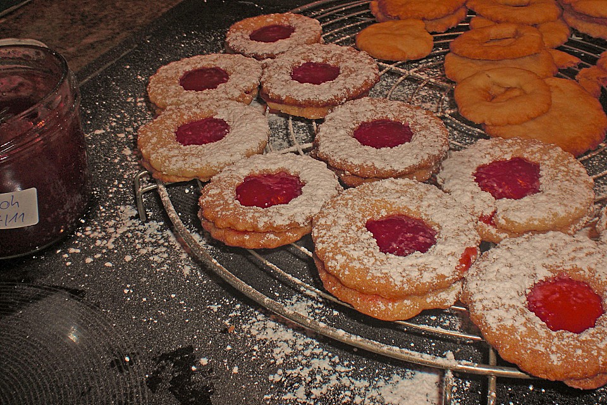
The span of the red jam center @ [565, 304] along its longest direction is 1 inch.
